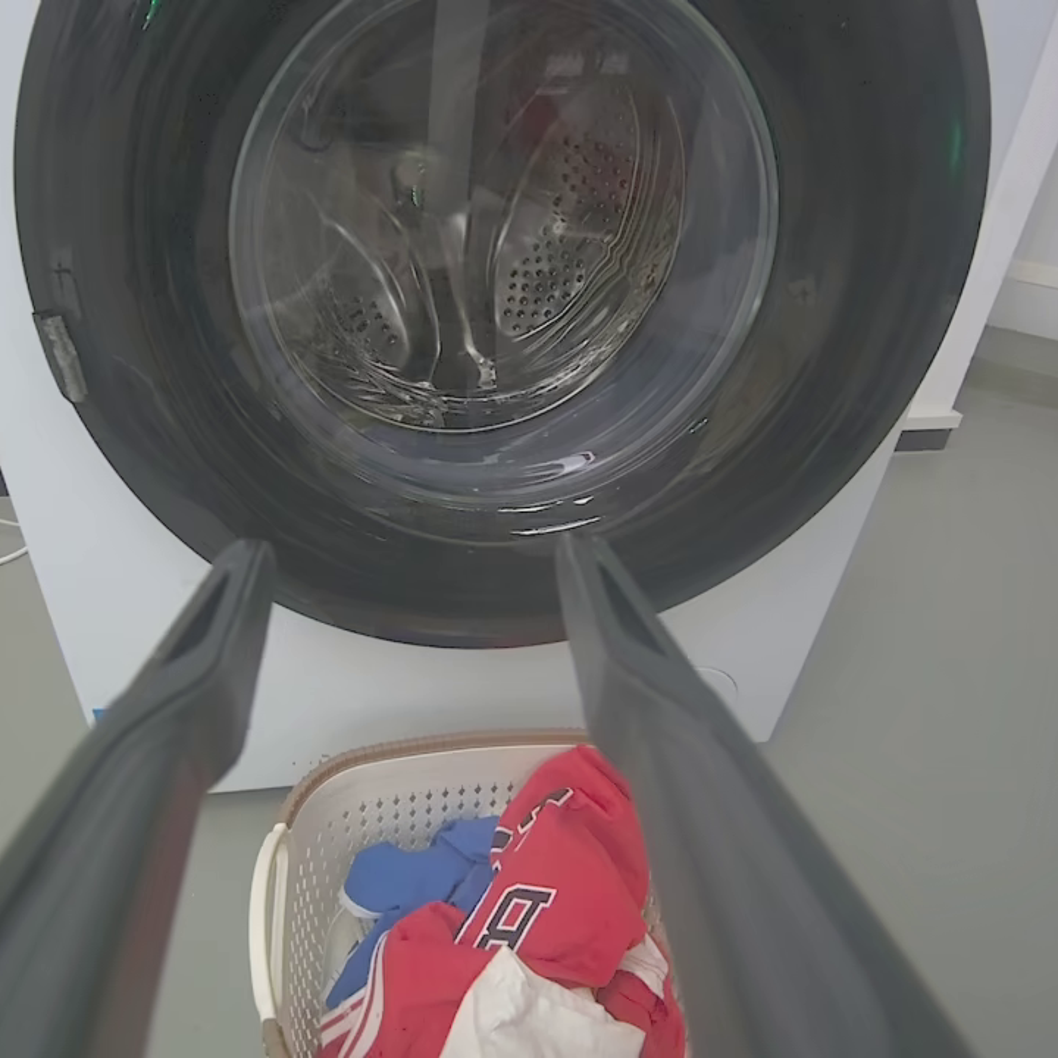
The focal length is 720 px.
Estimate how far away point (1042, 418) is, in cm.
139.7
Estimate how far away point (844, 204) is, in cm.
37.2
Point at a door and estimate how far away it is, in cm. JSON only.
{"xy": [130, 294], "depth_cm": 37.2}
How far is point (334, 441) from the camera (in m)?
0.468
